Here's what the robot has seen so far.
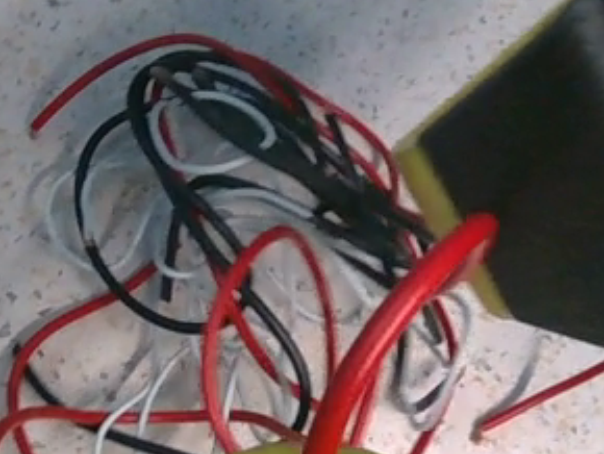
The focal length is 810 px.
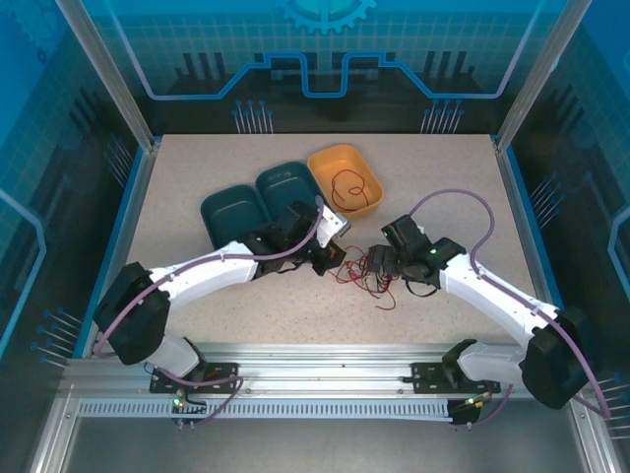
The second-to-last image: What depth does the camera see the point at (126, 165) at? About 10.0 in.
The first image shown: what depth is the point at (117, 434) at About 8.9 in.
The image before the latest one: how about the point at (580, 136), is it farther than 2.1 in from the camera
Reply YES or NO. YES.
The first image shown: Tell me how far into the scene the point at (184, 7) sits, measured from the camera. About 11.1 in.
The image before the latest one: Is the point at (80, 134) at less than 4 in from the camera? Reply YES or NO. NO.
